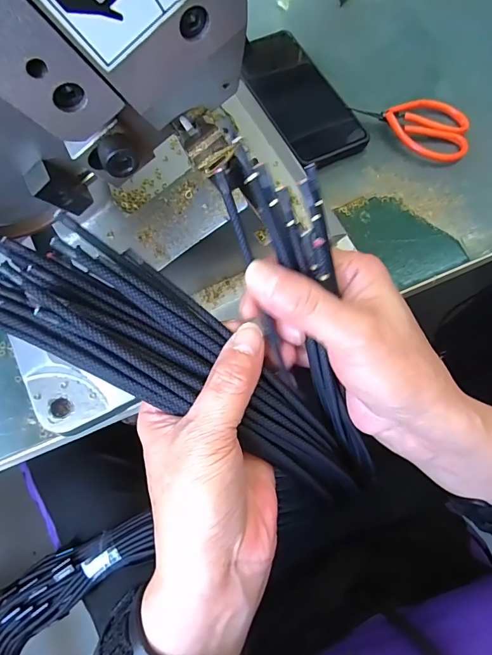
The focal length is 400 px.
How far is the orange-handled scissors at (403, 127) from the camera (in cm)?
38.6
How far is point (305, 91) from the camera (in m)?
0.39
